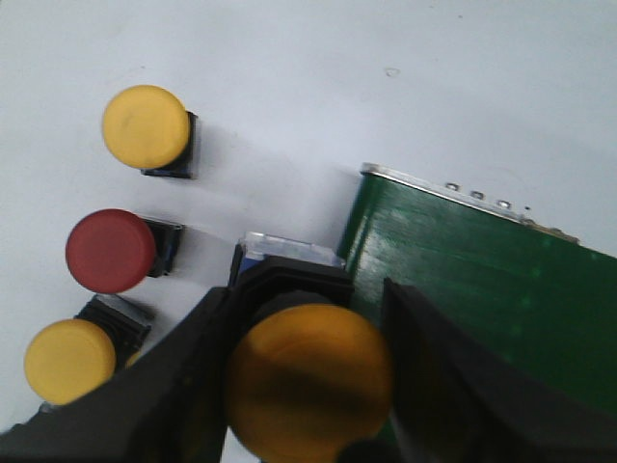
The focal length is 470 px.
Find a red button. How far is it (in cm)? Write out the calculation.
Pixel: (110, 245)
Edge pixels: (66, 251), (154, 251)
Size in pixels = 154 − 66 = 88 px
True size ≈ 3.7 cm
Depth = focal length × true size / size in pixels = 470 × 3.7 / 88 = 19.8 cm
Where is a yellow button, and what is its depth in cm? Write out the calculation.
Pixel: (147, 124)
Edge pixels: (146, 85), (146, 168)
Size in pixels = 168 − 85 = 83 px
True size ≈ 3.7 cm
Depth = focal length × true size / size in pixels = 470 × 3.7 / 83 = 21.0 cm
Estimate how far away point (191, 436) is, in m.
0.083
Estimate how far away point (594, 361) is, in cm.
23.7
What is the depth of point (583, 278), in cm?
23.6
